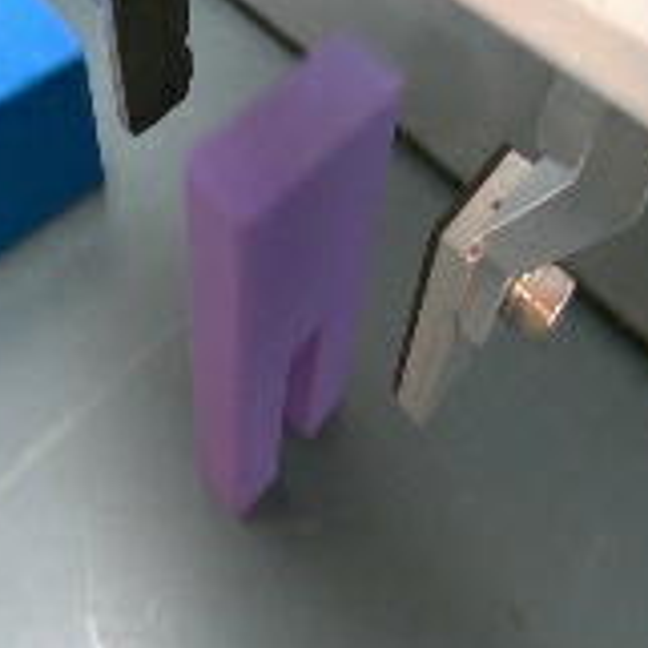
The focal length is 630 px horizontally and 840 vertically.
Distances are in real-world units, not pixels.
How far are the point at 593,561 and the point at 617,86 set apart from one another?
0.16 metres

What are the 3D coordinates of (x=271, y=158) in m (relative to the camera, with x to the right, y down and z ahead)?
(-0.011, -0.026, 0.131)

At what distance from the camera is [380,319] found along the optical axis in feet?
0.80

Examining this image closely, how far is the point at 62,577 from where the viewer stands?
18.1cm

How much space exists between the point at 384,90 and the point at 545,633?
13.1 cm

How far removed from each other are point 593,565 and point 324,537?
0.09m

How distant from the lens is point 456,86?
27.6 cm

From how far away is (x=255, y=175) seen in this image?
0.419 ft

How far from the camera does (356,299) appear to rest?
189mm

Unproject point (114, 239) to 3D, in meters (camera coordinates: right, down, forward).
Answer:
(-0.085, -0.026, 0.247)

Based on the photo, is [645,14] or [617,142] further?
[617,142]

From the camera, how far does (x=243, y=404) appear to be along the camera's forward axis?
0.523 ft

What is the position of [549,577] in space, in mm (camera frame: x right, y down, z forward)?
(70, 59, 203)

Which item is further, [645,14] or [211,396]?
[211,396]

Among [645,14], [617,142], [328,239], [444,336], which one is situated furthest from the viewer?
[328,239]

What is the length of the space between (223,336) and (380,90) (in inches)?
2.17

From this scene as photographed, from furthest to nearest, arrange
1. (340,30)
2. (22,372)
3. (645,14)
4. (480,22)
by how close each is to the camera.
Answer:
1. (340,30)
2. (480,22)
3. (22,372)
4. (645,14)

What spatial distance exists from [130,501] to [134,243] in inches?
3.41

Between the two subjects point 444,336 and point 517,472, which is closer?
point 444,336

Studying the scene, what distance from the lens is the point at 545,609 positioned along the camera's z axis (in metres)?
0.20

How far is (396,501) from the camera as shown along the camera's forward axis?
209 millimetres

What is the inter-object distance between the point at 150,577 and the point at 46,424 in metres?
0.06

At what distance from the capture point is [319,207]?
142 mm
